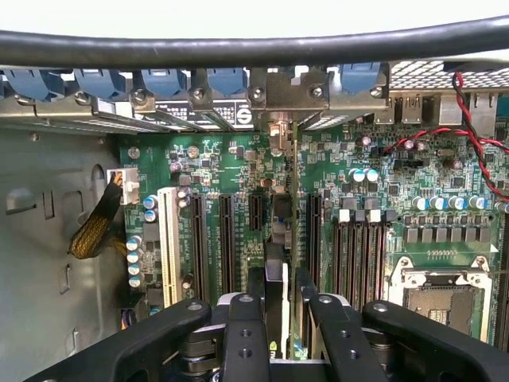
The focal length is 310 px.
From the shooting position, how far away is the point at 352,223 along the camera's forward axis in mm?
215

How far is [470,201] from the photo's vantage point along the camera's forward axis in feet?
0.72

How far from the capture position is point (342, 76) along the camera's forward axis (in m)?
0.10

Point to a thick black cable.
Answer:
[239,50]

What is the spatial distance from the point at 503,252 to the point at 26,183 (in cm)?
30.2

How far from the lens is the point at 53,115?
110 mm

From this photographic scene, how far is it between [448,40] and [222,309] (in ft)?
0.33

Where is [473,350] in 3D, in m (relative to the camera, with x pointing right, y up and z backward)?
(0.056, -0.040, -0.079)

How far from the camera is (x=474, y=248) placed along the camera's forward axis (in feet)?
0.74

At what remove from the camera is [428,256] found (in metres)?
0.23

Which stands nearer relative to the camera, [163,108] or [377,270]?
[163,108]

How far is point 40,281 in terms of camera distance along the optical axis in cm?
15.1

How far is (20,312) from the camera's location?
0.14 m

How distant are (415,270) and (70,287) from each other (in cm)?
22.6

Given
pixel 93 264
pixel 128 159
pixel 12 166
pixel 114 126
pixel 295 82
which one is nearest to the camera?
pixel 295 82

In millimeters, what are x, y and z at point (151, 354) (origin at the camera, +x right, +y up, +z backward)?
(-29, -45, -87)

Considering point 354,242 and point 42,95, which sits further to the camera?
point 354,242

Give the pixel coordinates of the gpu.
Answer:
(279, 231)

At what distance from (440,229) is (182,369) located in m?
0.20
